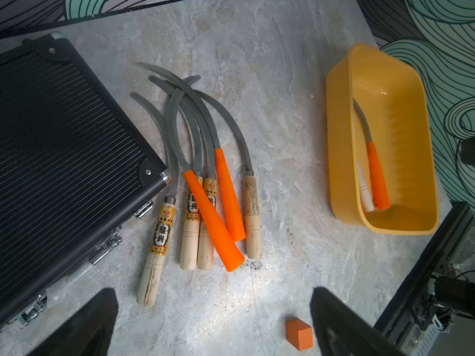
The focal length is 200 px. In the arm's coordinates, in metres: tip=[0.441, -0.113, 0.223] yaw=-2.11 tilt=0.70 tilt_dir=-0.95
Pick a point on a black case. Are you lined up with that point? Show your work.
Black case: pixel (43, 160)
Spot straight below the gripper: (168, 243)
Offset right in the image ≈ -0.136 m
Offset up in the image ≈ 0.089 m
Image right, in the arm's axes = (cos(yaw), sin(yaw)) = (cos(-2.11), sin(-2.11)) = (-0.513, -0.858)
Image up, in the arm's axes = (-sin(yaw), cos(yaw)) = (0.858, -0.513)
Move = offset right * image right + offset up * image up = -0.136 * (-0.513, -0.858) + 0.089 * (0.858, -0.513) = (0.146, 0.071) m
Goal = tip + move = (0.441, -0.113) + (0.146, 0.071) = (0.587, -0.042) m
Distance to move = sqrt(0.146^2 + 0.071^2) = 0.162 m
Lined up (within 0.02 m)? 0.162 >= 0.02, so no
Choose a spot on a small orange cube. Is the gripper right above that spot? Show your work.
Small orange cube: pixel (298, 330)
Spot straight below the gripper: (168, 243)
Offset right in the image ≈ 0.209 m
Offset up in the image ≈ -0.137 m
Image right, in the arm's axes = (cos(yaw), sin(yaw)) = (cos(-2.11), sin(-2.11)) = (-0.513, -0.858)
Image up, in the arm's axes = (-sin(yaw), cos(yaw)) = (0.858, -0.513)
Move = offset right * image right + offset up * image up = 0.209 * (-0.513, -0.858) + (-0.137) * (0.858, -0.513) = (-0.225, -0.109) m
Goal = tip + move = (0.441, -0.113) + (-0.225, -0.109) = (0.216, -0.222) m
Distance to move = sqrt((-0.225)^2 + (-0.109)^2) = 0.250 m
Lined up (within 0.02 m)? 0.250 >= 0.02, so no
